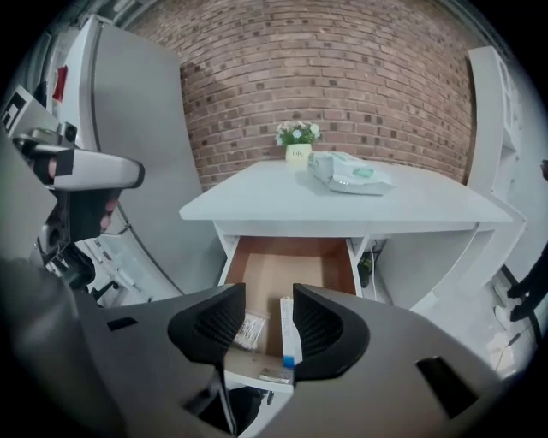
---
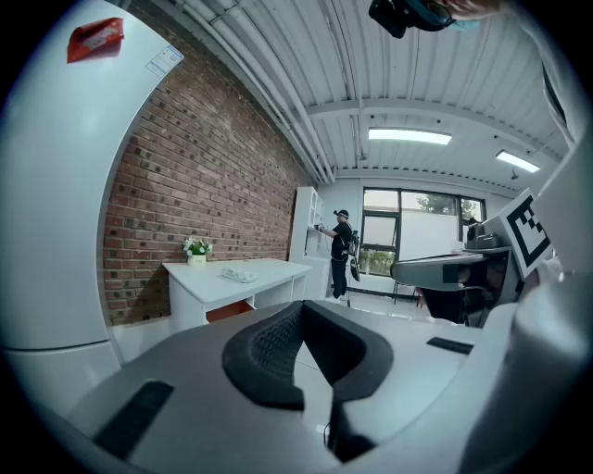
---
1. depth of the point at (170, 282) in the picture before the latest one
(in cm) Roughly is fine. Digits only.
47
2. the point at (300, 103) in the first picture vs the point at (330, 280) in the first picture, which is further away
point at (300, 103) in the first picture
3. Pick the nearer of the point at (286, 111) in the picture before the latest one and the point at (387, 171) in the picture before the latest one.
point at (387, 171) in the picture before the latest one
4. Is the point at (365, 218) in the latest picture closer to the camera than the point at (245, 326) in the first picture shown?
no
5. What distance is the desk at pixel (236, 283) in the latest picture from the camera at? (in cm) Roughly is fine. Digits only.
66
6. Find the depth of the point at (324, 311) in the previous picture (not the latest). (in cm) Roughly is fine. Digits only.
7
